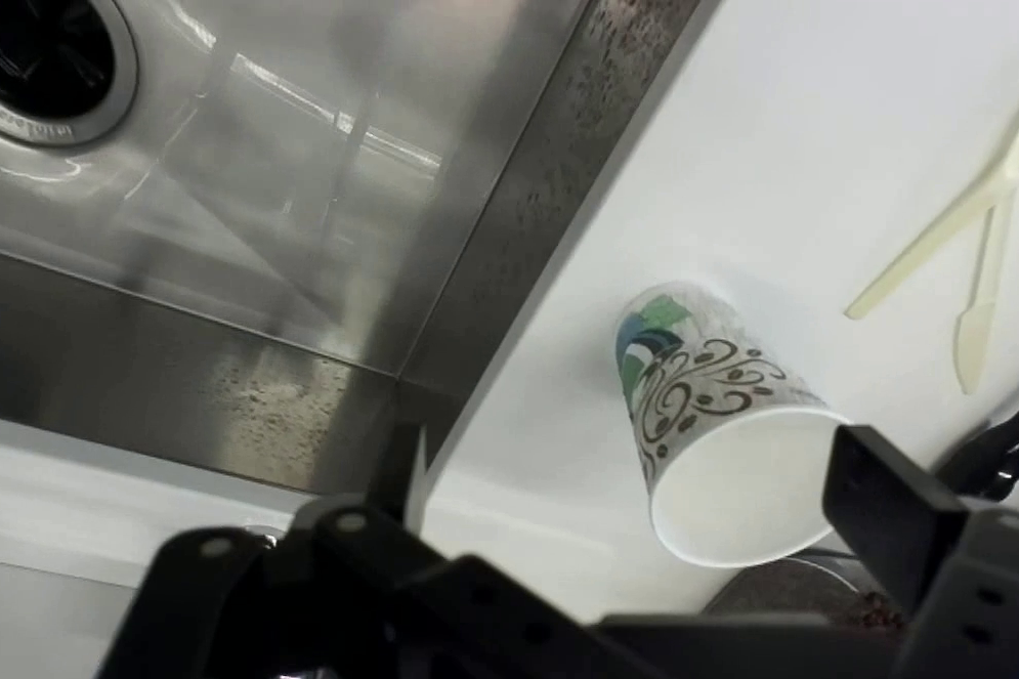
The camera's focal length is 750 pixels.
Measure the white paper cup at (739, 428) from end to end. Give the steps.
Real size ≈ 12.1 cm
Edge pixels: (709, 292), (768, 560)
Size in the image = √((768 − 709)² + (560 − 292)²) = 274 px
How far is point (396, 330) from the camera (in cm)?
57.2
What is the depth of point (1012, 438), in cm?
42.3
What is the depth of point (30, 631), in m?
0.412
